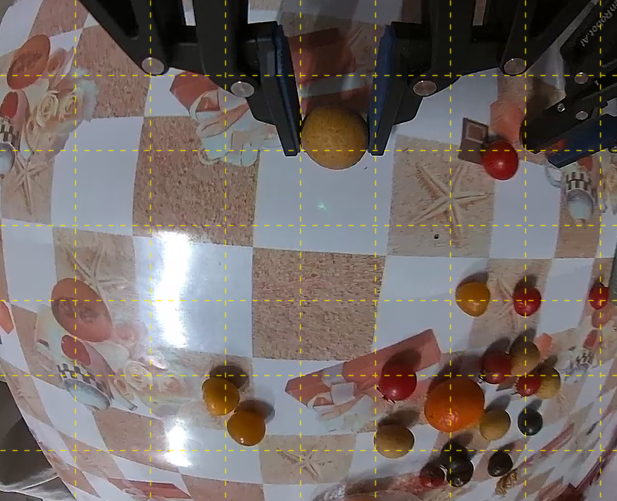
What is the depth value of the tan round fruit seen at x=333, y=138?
About 0.100 meters.
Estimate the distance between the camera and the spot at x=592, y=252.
About 0.166 meters.
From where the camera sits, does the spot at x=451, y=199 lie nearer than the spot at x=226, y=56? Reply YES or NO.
NO.
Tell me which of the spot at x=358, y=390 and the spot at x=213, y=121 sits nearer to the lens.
The spot at x=213, y=121.
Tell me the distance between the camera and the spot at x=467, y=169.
About 0.146 meters.
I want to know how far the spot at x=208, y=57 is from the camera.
About 0.058 meters.
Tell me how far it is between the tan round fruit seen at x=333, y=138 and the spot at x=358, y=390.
About 0.144 meters.
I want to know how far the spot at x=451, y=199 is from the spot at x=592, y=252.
About 0.158 meters.
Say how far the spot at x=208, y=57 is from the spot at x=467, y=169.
About 0.142 meters.
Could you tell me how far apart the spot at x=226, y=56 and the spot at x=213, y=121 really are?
About 0.082 meters.
